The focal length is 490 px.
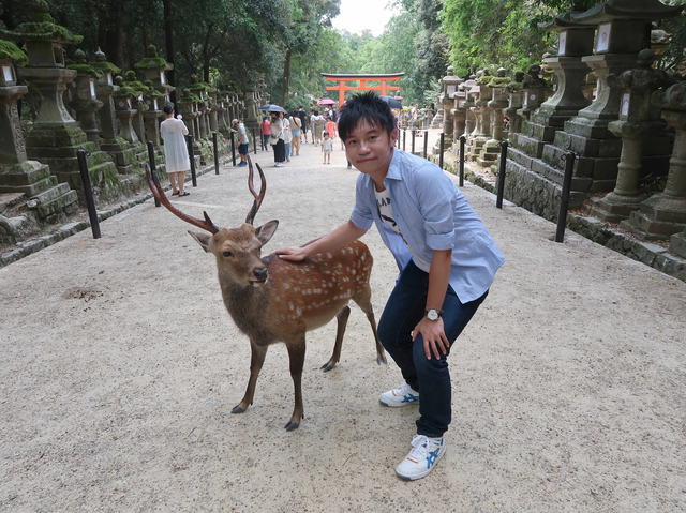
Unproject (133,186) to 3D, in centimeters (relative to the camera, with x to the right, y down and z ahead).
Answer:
(-380, -126, 896)

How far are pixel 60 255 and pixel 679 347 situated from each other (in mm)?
5862

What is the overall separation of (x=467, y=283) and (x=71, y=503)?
1946 mm

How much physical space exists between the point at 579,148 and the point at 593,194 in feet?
2.10

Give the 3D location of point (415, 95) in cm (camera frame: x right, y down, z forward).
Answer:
(554, -1231, 3781)

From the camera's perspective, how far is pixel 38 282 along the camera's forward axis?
4707 mm

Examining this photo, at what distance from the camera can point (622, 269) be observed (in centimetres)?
472

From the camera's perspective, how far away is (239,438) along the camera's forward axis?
2510 millimetres

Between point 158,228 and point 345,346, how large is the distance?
13.7 ft

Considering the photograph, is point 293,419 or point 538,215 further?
point 538,215

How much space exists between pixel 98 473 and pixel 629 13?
6994 millimetres

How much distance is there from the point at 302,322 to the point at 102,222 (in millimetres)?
5650

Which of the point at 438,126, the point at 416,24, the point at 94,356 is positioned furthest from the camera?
the point at 416,24

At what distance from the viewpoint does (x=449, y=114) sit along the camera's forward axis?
583 inches

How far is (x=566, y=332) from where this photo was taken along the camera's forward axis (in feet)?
11.6

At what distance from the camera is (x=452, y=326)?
2.03m

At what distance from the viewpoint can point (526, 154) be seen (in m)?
8.03

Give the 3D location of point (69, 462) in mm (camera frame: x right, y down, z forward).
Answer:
(-1324, 995, 2387)

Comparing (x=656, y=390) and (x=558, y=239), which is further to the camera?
(x=558, y=239)

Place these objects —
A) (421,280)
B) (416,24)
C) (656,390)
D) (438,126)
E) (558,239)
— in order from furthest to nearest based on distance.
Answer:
(416,24), (438,126), (558,239), (656,390), (421,280)

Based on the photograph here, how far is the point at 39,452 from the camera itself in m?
2.46

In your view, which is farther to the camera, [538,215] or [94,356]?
[538,215]

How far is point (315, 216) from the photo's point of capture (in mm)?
7070
